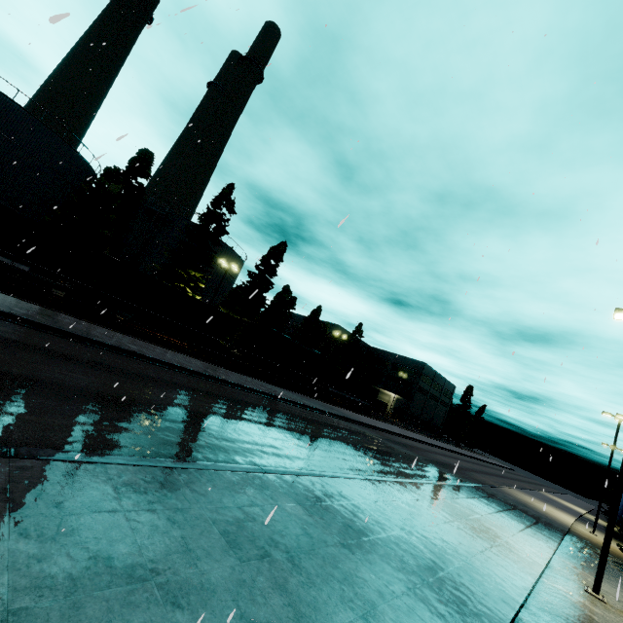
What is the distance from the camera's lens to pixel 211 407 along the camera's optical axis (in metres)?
13.0

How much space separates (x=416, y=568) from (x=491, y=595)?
1.89 meters

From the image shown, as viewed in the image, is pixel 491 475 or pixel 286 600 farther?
pixel 491 475

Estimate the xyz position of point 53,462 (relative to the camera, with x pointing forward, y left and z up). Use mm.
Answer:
(4672, 3876, -2270)

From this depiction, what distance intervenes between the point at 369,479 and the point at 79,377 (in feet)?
34.0

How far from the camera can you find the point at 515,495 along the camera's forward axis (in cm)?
2661

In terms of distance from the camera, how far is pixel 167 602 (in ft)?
10.7

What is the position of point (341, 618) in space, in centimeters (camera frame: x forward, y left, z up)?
(410, -39, -404)

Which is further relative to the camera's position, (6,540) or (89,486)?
(89,486)

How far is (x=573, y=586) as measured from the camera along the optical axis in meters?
10.1

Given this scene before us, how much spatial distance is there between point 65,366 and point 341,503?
31.3 feet

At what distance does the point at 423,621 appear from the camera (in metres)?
4.78

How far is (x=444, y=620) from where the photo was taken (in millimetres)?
5023

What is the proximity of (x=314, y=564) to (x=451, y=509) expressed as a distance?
9.93 meters

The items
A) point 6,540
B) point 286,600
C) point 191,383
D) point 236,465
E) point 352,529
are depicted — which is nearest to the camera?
point 6,540

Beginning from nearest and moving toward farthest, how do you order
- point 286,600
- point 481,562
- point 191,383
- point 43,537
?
point 43,537 < point 286,600 < point 481,562 < point 191,383

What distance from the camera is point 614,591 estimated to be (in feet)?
38.1

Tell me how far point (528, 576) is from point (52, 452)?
39.2 ft

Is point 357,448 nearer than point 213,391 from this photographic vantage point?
No

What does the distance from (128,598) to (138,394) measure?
8382 mm

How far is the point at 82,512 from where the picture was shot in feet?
13.0

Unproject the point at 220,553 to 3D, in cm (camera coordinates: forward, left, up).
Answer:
(432, 126, -335)

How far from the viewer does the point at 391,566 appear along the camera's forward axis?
6008mm
